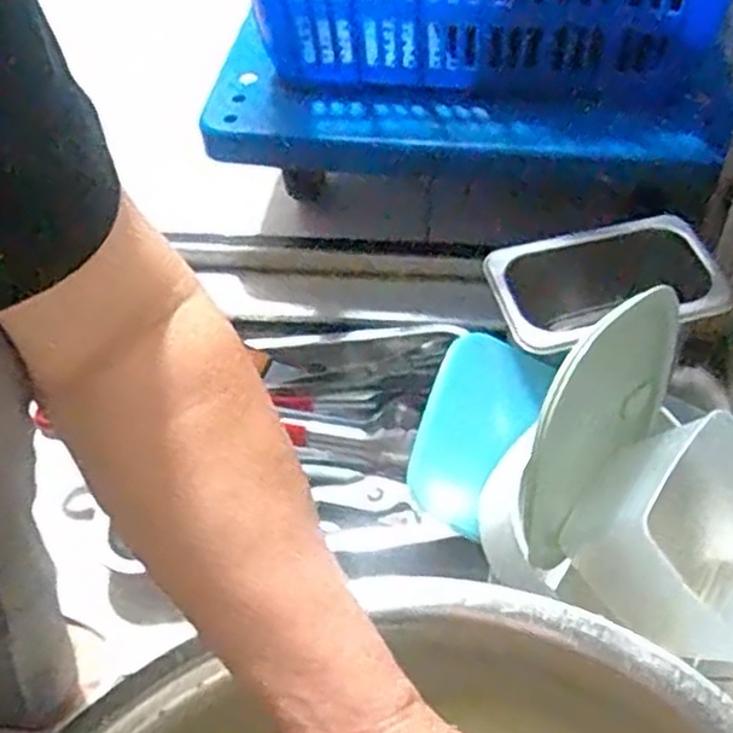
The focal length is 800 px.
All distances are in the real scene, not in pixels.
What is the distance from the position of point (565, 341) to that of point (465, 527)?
0.488 ft

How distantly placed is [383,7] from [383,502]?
1.303 feet

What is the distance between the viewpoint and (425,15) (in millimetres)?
664

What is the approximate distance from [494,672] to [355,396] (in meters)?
0.293

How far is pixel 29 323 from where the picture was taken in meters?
0.308

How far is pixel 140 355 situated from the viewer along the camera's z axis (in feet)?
1.042

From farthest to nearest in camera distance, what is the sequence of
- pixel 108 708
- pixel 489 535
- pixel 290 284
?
pixel 290 284 > pixel 489 535 > pixel 108 708

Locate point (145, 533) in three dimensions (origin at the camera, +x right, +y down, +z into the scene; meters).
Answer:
(-0.090, 0.069, 0.338)

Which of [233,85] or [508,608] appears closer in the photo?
[508,608]

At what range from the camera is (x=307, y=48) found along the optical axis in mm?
705

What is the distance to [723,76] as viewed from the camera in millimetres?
645

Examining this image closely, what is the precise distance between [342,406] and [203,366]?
1.158 feet

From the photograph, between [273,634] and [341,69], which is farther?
[341,69]

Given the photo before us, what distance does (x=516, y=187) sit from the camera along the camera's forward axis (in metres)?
0.694

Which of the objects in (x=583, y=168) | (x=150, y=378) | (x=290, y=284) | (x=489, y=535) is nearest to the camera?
(x=150, y=378)

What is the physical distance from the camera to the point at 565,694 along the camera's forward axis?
0.428m

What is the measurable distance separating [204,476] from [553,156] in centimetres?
45.1

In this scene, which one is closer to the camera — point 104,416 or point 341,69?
point 104,416

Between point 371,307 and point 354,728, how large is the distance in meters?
0.472

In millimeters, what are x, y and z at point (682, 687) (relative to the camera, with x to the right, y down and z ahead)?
(165, 169, 394)

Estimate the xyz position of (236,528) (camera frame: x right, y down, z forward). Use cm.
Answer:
(-5.2, 6.6, 32.8)

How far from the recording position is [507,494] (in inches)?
20.72

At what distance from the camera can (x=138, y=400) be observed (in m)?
0.319
